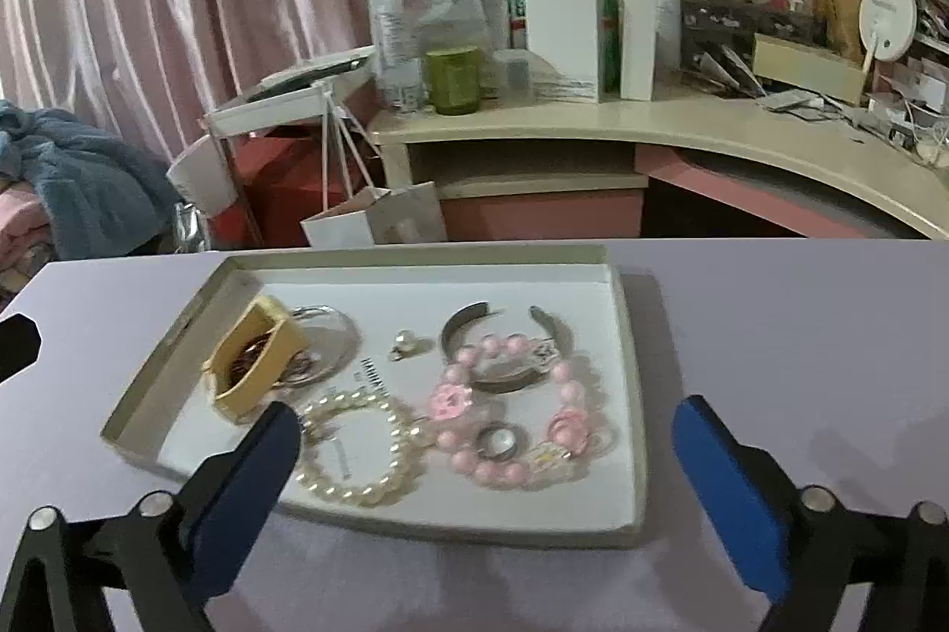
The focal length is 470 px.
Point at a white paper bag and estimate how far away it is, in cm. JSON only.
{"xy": [375, 220], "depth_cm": 61.3}
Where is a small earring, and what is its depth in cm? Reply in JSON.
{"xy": [405, 342], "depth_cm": 27.3}
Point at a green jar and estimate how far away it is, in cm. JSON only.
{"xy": [455, 79], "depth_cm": 62.5}
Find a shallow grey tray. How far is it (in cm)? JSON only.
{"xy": [629, 386], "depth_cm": 21.6}
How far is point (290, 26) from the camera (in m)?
0.859
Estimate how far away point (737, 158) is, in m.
0.580
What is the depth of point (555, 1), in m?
0.589
